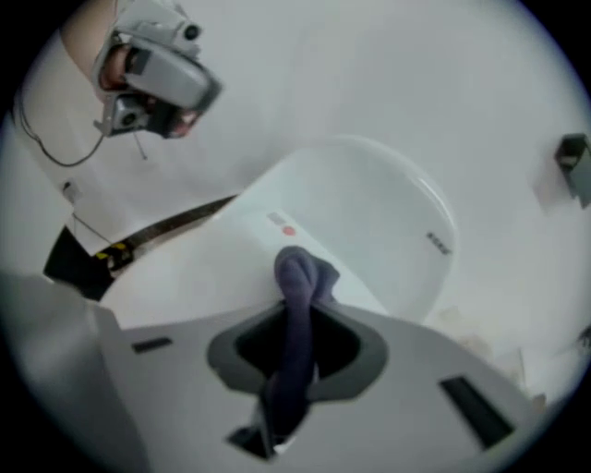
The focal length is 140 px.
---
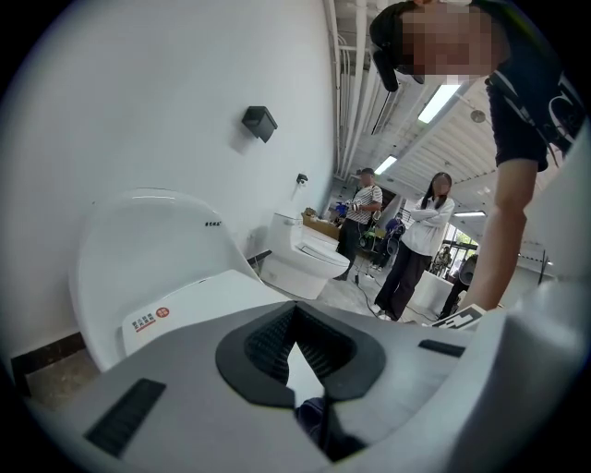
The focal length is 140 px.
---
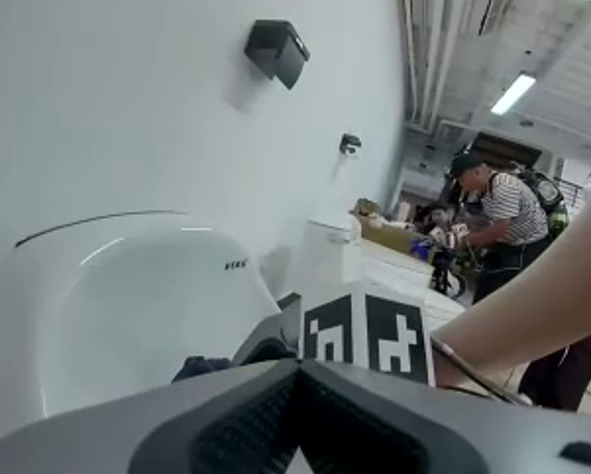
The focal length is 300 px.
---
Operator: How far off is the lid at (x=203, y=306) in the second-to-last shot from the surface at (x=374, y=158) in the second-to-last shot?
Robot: The estimated distance from the lid at (x=203, y=306) in the second-to-last shot to the surface at (x=374, y=158) in the second-to-last shot is 182.4in.
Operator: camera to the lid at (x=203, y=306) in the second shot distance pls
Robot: The camera's distance to the lid at (x=203, y=306) in the second shot comes out to 8.4in.
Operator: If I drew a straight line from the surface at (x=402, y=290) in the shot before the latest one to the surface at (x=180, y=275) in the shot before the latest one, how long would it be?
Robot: The vector from the surface at (x=402, y=290) in the shot before the latest one to the surface at (x=180, y=275) in the shot before the latest one has a length of 62.6in.
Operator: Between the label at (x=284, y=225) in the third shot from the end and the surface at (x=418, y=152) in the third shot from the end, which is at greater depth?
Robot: When the label at (x=284, y=225) in the third shot from the end and the surface at (x=418, y=152) in the third shot from the end are compared by camera distance, the farther is the surface at (x=418, y=152) in the third shot from the end.
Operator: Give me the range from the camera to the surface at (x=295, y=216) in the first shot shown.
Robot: Measured from the camera, the surface at (x=295, y=216) in the first shot shown is 10.5in away.
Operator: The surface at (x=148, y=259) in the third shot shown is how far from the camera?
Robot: From the lens, the surface at (x=148, y=259) in the third shot shown is about 11.0in away.
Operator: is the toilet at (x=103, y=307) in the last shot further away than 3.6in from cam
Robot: Yep.
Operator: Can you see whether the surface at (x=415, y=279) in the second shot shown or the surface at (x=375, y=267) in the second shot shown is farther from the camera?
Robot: Ranking the surface at (x=415, y=279) in the second shot shown and the surface at (x=375, y=267) in the second shot shown by depth, the farther comes out as the surface at (x=375, y=267) in the second shot shown.
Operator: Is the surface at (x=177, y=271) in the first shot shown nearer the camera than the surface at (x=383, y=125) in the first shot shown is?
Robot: Yep.
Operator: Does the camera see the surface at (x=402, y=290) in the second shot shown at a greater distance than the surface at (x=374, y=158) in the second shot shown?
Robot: Nope.
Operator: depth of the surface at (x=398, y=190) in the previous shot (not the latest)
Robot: From where the picture was taken, the surface at (x=398, y=190) in the previous shot (not the latest) is about 159.5in away.
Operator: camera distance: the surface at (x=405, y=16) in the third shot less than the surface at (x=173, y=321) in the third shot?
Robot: Nope.
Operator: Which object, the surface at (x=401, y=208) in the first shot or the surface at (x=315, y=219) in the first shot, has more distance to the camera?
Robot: Between the surface at (x=315, y=219) in the first shot and the surface at (x=401, y=208) in the first shot, the one that lies farther from the camera is the surface at (x=315, y=219) in the first shot.
